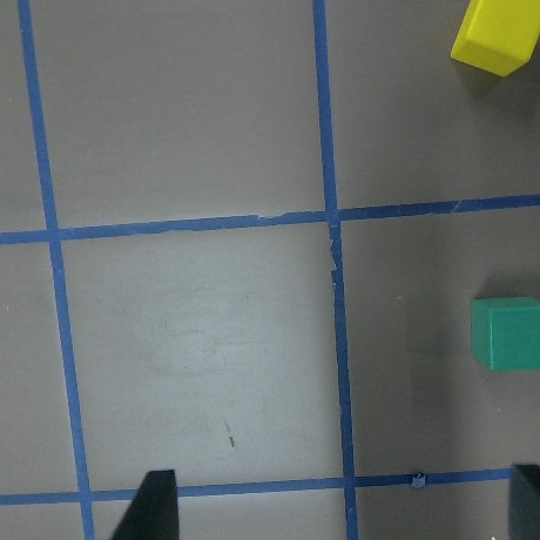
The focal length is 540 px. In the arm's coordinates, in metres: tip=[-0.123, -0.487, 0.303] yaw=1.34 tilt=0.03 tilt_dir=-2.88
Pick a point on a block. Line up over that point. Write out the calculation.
Block: at (500, 29)
Going straight down, the gripper lands at: (319, 320)
Gap right in the image ~ 0.132 m
Gap up in the image ~ 0.216 m
Image right, in the arm's axes = (cos(yaw), sin(yaw)) = (cos(1.34), sin(1.34)) = (0.229, 0.973)
Image up, in the arm's axes = (-sin(yaw), cos(yaw)) = (-0.973, 0.229)
Move = gap right * image right + gap up * image up = 0.132 * (0.229, 0.973) + 0.216 * (-0.973, 0.229) = (-0.180, 0.178) m
Target = tip + move = (-0.123, -0.487) + (-0.180, 0.178) = (-0.303, -0.309) m
Length of the move = sqrt((-0.180)**2 + 0.178**2) = 0.253 m
Lined up before the move (within 0.02 m)? 0.253 >= 0.02, so no
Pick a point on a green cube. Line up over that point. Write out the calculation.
Green cube: at (511, 328)
Going straight down, the gripper lands at: (319, 320)
Gap right in the image ~ 0.144 m
Gap up in the image ~ -0.001 m
Image right, in the arm's axes = (cos(yaw), sin(yaw)) = (cos(1.34), sin(1.34)) = (0.229, 0.973)
Image up, in the arm's axes = (-sin(yaw), cos(yaw)) = (-0.973, 0.229)
Move = gap right * image right + gap up * image up = 0.144 * (0.229, 0.973) + (-0.001) * (-0.973, 0.229) = (0.034, 0.140) m
Target = tip + move = (-0.123, -0.487) + (0.034, 0.140) = (-0.089, -0.347) m
Length of the move = sqrt(0.034**2 + 0.140**2) = 0.144 m
Lined up before the move (within 0.02 m)? 0.144 >= 0.02, so no
